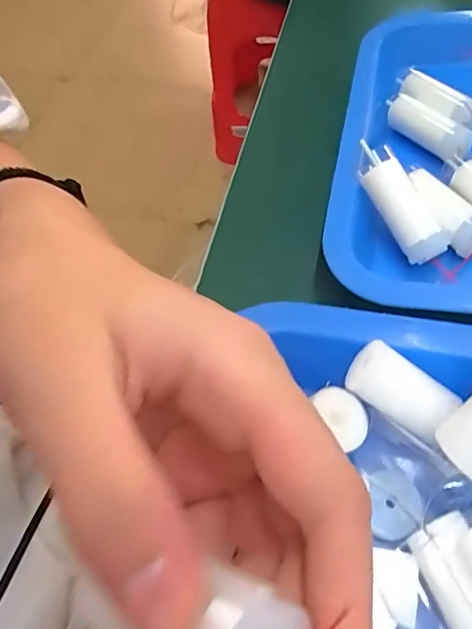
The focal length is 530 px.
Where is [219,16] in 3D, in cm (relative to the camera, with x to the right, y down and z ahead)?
(-3.3, -64.3, 107.4)

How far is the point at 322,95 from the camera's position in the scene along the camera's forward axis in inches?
23.27

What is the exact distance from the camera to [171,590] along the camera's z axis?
0.101 m

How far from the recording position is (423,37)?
0.300m

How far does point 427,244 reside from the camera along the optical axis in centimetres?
22.1

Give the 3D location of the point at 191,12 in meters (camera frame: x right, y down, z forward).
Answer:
(-0.104, -0.739, 1.225)

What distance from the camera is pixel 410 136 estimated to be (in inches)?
10.79

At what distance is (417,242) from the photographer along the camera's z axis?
0.222m

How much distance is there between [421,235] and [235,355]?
0.138 metres

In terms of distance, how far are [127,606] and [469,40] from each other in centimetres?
33.2

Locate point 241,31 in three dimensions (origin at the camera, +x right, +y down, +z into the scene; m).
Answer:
(0.015, -0.603, 1.056)

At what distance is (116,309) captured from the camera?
0.127 meters

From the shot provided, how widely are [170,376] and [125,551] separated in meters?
0.034

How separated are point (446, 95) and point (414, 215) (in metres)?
0.100

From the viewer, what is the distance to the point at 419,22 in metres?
0.302

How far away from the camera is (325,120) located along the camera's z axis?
0.613 m
